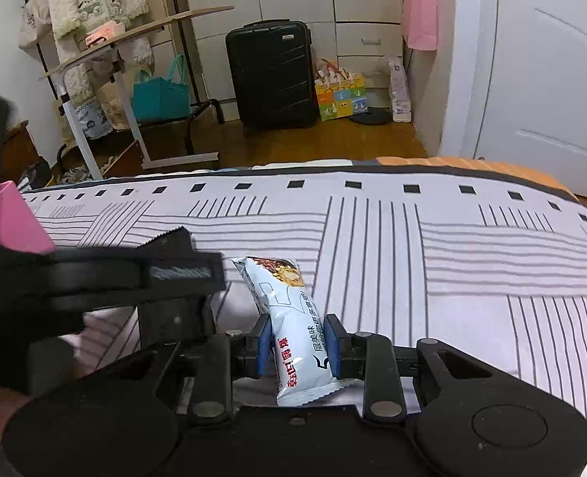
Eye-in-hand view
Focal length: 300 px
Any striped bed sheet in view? yes
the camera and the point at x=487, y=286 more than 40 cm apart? no
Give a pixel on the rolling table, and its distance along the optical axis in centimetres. x=130, y=36, 57 cm
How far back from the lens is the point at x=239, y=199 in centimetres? 28
